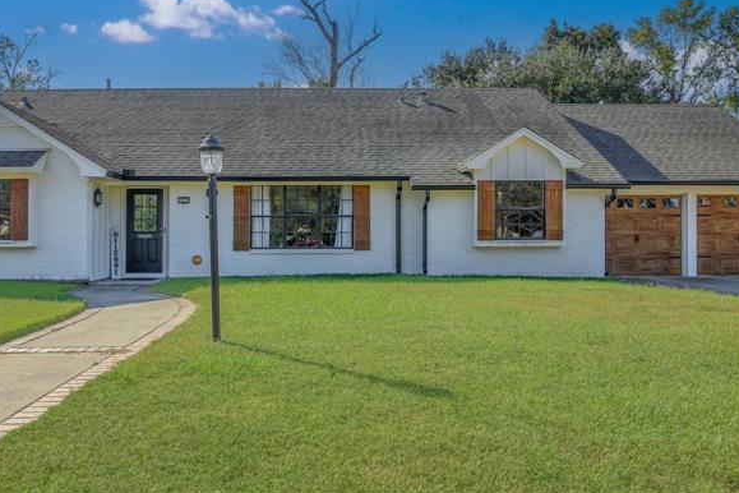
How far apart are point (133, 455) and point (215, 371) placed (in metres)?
2.13

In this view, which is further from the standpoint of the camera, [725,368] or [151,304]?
[151,304]

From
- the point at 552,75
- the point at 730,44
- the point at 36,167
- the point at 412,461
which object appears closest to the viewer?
the point at 412,461

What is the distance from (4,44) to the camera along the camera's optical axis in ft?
113

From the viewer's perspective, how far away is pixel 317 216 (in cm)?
1699

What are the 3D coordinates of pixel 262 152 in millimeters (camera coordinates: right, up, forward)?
(-2630, 2306, 17222)

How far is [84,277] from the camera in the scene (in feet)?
50.4

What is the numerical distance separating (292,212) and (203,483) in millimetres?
13025

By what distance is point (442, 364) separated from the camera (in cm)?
699

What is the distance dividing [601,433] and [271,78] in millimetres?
30215

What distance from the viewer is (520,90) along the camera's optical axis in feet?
68.2

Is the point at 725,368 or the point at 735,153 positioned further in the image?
the point at 735,153

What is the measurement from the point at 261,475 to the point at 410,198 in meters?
13.1

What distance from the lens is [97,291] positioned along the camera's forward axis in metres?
14.2

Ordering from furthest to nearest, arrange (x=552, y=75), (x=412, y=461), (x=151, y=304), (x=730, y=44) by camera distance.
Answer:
(x=730, y=44), (x=552, y=75), (x=151, y=304), (x=412, y=461)

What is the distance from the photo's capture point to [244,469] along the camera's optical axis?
4.31 metres

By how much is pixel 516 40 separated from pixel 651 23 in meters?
7.98

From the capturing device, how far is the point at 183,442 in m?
4.76

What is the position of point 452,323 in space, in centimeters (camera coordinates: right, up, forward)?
(106, -97, 944)

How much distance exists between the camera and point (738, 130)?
19967 millimetres

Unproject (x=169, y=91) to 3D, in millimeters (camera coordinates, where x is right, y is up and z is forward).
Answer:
(-5896, 4561, 20437)

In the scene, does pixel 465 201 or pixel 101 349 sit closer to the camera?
pixel 101 349

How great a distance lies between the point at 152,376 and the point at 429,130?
13208 mm
